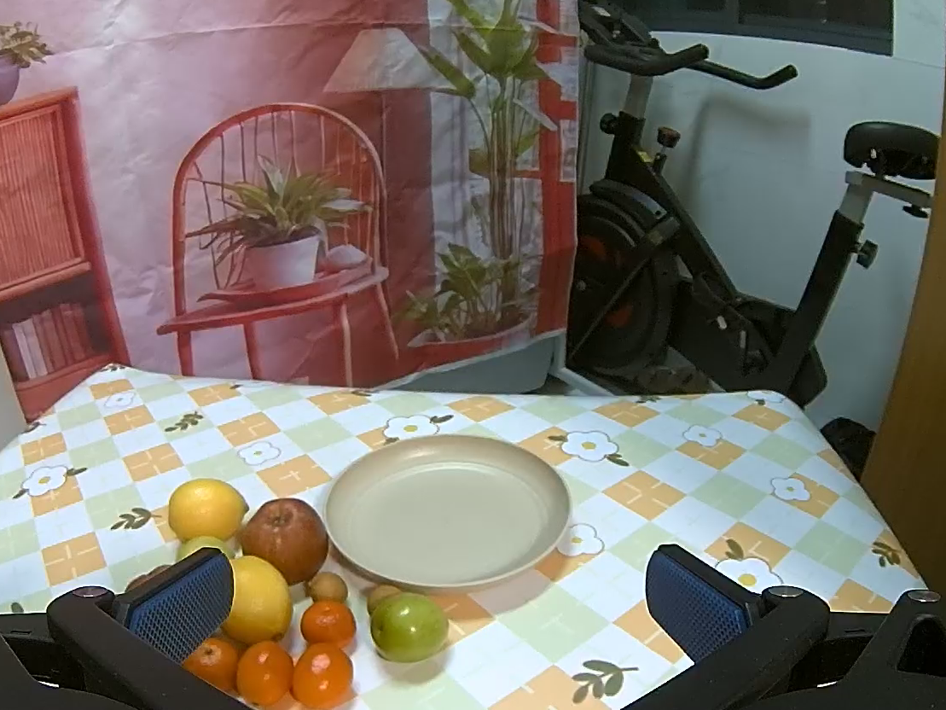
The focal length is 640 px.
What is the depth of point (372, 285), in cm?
123.7
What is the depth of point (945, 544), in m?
0.691
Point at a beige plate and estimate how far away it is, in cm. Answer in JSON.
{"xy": [451, 565], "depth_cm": 46.7}
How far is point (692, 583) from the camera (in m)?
0.106
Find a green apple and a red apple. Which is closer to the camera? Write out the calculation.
Green apple: at (409, 627), depth ≈ 37.5 cm
Red apple: at (285, 538), depth ≈ 43.4 cm
Compare the depths: 37.5 < 43.4
Answer: green apple
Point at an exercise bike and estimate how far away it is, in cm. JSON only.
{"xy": [708, 263], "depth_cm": 127.6}
